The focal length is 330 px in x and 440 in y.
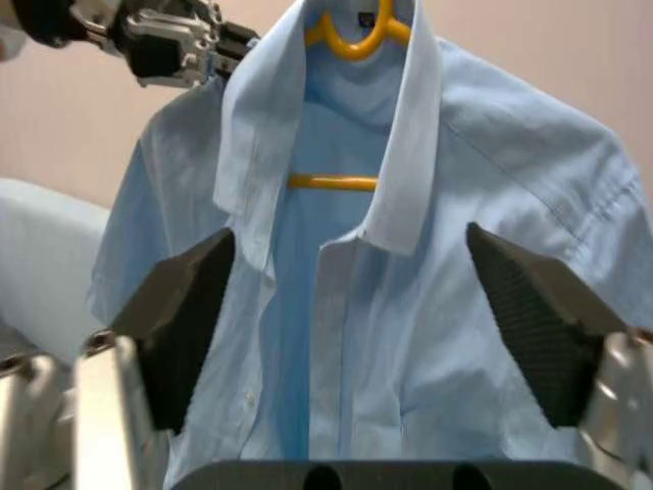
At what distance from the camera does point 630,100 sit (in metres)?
0.523

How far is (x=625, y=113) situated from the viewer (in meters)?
0.526

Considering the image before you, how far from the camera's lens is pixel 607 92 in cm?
53.2

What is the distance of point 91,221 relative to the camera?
2.950 ft

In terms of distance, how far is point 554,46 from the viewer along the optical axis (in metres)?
0.545

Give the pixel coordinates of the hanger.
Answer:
[353,51]

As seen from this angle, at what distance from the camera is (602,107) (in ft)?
1.759
